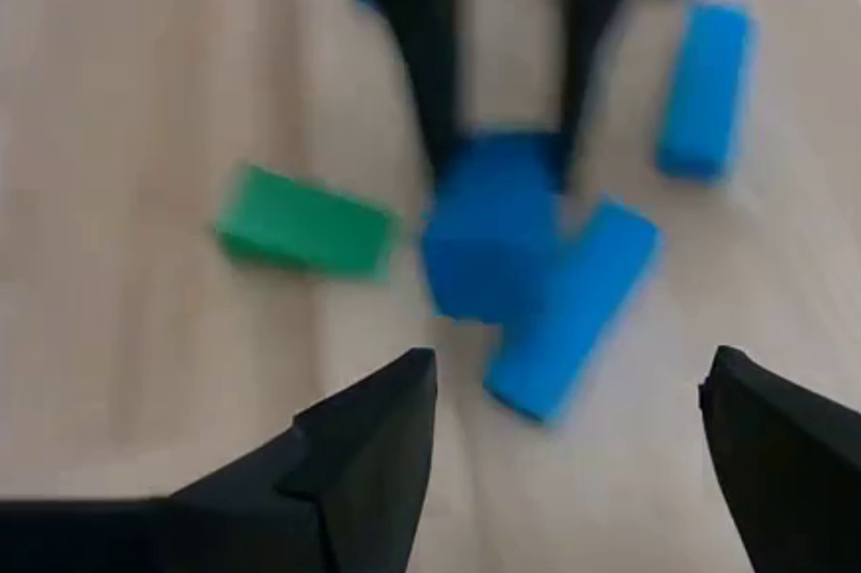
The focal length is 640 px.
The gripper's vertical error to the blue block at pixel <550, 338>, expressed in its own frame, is 3.6 centimetres down.
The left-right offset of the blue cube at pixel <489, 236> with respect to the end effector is 1.7 centimetres to the left.
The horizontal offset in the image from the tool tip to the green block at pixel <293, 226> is 9.0 centimetres to the left.
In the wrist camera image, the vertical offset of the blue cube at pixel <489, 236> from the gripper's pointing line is 0.8 centimetres up.
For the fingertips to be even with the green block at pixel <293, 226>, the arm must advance 12.0 centimetres.
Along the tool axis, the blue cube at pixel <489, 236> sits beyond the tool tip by 4.9 centimetres.
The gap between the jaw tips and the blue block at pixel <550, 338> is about 8.8 centimetres.
